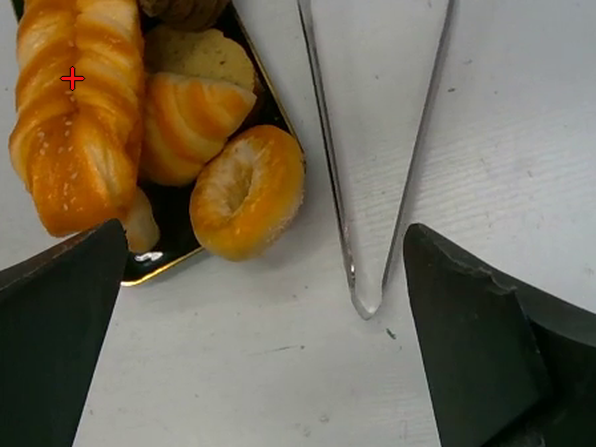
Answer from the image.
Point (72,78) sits 21.8 centimeters from the gripper's fingertips.
